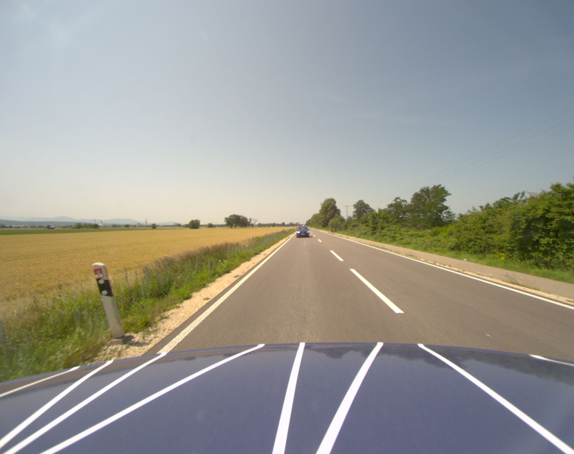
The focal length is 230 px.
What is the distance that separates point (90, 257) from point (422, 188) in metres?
73.5

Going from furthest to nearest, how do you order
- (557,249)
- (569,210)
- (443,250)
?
1. (443,250)
2. (557,249)
3. (569,210)

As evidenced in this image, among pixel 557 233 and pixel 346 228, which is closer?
pixel 557 233

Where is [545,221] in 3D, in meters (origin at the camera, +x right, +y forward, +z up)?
(10.22, 8.40, 0.22)

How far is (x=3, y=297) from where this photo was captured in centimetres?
769

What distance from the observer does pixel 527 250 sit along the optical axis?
29.3 feet

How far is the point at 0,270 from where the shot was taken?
13004 millimetres

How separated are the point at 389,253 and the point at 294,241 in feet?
41.6

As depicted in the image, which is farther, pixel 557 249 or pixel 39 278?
pixel 39 278

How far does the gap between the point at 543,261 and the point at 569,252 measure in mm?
906

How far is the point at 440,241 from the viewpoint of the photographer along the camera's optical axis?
18.1 metres

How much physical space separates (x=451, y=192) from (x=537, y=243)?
62.9 meters

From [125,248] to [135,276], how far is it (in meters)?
20.4

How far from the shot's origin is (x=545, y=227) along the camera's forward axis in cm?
840

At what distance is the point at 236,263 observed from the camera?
984 cm

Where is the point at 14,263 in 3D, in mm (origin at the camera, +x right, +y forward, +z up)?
(-16794, 15509, -2232)

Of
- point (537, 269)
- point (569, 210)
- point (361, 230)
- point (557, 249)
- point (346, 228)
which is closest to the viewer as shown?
point (569, 210)

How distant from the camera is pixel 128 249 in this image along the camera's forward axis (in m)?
22.9

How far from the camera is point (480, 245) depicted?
11511mm

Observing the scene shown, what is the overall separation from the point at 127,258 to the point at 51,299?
32.8 feet

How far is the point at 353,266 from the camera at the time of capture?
9.03m

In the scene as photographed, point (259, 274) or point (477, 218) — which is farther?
point (477, 218)

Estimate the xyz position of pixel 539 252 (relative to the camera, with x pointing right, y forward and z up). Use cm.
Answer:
(1011, 849, -102)
